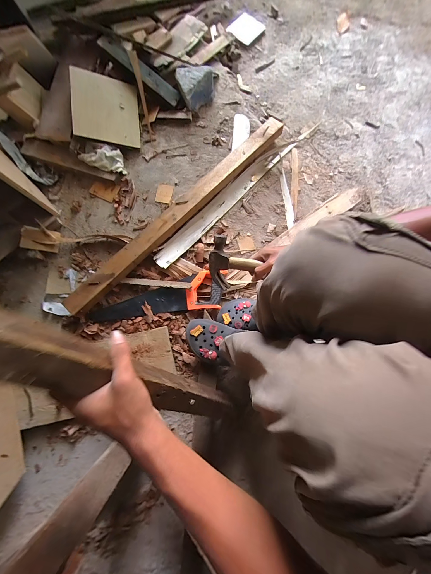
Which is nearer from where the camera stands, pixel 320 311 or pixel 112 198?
pixel 320 311

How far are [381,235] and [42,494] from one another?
94.3 centimetres

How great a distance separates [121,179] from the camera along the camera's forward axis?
0.766 m

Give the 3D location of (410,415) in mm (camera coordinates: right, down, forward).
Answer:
(100, 66, 111)

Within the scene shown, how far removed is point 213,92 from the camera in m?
0.816

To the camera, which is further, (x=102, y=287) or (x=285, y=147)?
(x=285, y=147)

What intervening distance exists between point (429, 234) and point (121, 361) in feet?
1.566

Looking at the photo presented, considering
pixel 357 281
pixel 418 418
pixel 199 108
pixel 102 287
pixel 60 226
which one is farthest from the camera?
pixel 199 108

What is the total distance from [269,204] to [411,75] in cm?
89.7

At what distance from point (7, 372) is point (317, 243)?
0.903 feet

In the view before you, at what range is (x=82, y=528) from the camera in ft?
1.069

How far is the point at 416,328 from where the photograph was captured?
16.5 centimetres

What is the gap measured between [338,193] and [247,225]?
37.2cm

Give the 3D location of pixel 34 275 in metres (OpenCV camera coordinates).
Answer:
(-0.578, -0.035, 0.691)

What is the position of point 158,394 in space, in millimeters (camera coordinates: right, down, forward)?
(-83, 156, 314)

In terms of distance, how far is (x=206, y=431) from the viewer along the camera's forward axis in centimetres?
56.9

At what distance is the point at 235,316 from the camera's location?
2.052 feet

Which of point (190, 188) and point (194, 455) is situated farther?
point (190, 188)

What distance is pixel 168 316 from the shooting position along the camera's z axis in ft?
2.161

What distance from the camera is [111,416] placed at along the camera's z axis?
22.7 cm

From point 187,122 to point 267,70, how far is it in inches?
17.38

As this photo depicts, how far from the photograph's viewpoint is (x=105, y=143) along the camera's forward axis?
72.5 centimetres

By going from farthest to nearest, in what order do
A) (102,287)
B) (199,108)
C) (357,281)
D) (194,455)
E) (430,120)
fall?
(430,120) → (199,108) → (102,287) → (194,455) → (357,281)
